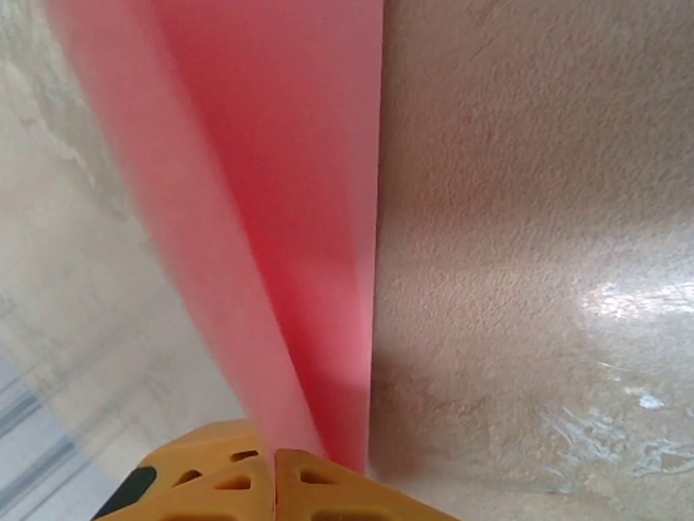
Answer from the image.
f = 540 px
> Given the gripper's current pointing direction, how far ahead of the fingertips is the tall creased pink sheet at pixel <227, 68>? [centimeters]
That'd be 5.8 cm.
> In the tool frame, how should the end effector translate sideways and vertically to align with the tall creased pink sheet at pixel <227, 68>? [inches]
It's 0.5 in left and 2.4 in up in the gripper's frame.
